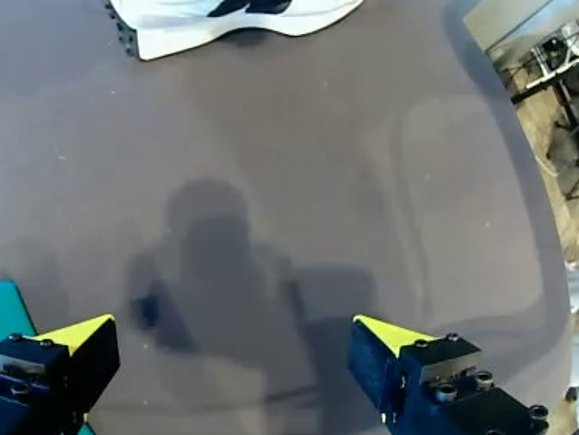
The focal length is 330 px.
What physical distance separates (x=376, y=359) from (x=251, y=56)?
11.44 inches

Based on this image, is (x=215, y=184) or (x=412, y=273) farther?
(x=412, y=273)

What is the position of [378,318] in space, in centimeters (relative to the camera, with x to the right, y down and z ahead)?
(8.8, 9.7, 30.1)

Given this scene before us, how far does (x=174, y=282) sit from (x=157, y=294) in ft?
0.062

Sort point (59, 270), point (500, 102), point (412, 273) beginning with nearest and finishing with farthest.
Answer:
point (59, 270) < point (412, 273) < point (500, 102)

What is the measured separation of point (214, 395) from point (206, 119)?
0.827ft

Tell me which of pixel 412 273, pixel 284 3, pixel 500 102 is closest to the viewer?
pixel 284 3

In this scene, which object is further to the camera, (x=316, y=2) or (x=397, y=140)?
(x=397, y=140)

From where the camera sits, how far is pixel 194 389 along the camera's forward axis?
25.8 centimetres

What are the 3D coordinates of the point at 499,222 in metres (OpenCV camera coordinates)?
(0.262, 0.010, 0.346)

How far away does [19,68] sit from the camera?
0.779ft

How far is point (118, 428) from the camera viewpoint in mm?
238

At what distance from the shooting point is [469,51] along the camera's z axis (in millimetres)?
364

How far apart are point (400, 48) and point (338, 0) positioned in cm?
10.1

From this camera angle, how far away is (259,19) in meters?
0.277

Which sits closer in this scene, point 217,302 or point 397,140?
point 217,302

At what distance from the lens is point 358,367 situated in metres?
0.111

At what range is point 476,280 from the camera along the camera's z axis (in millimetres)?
332

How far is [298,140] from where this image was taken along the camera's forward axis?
0.296m

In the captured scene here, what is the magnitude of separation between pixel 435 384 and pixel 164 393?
0.262 metres

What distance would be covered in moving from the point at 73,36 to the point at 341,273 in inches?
14.52

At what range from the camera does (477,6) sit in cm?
54.7

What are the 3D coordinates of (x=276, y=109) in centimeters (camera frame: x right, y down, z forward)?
(-1.1, -10.1, 29.4)
